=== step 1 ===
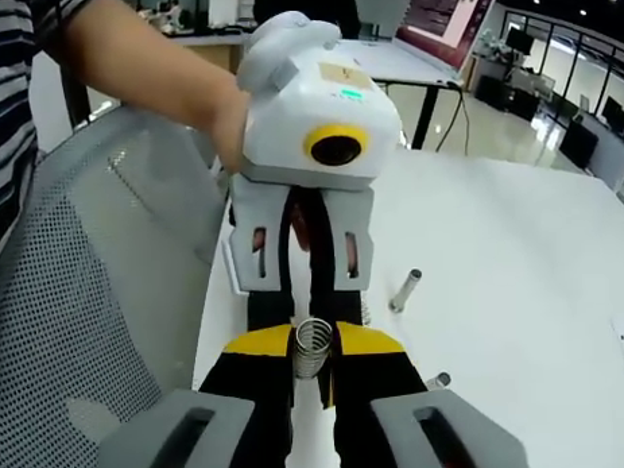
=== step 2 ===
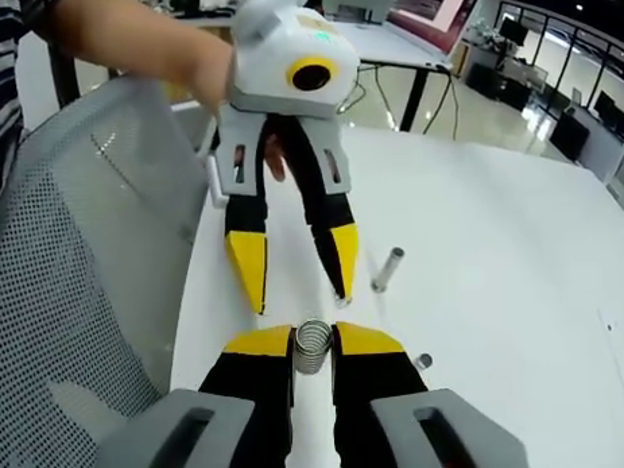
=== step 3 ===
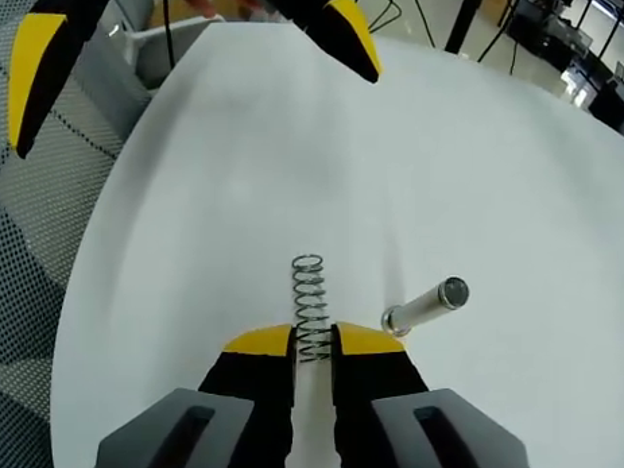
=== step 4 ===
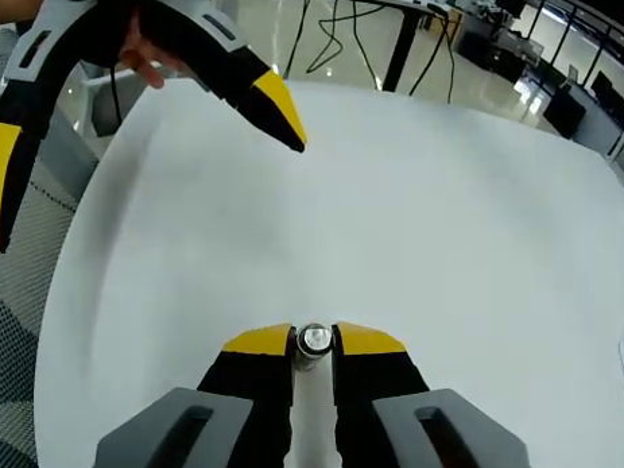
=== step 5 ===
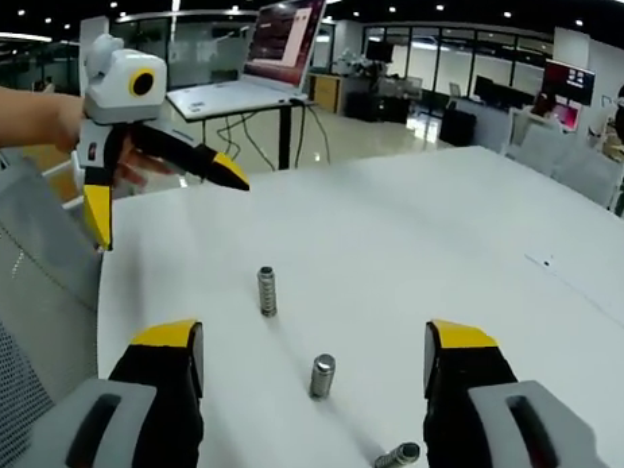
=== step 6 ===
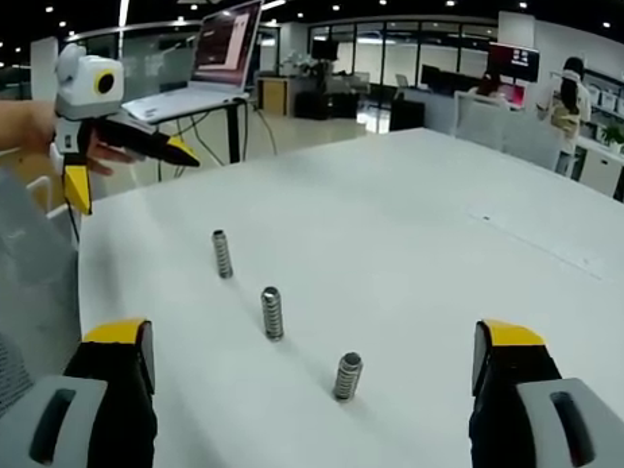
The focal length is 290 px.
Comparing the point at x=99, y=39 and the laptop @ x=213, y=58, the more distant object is the point at x=99, y=39.
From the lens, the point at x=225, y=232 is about 395 mm away.
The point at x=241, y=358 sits 227 mm from the camera.
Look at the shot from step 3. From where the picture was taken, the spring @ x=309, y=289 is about 144 mm away.
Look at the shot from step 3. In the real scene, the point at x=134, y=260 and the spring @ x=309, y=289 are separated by 98 mm, point to point.
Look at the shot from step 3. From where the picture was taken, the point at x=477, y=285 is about 154 mm away.
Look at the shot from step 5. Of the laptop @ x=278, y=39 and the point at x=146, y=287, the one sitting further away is the laptop @ x=278, y=39.
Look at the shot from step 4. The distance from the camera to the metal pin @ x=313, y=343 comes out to 118 mm.
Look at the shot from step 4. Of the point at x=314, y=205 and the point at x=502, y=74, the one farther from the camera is the point at x=502, y=74.
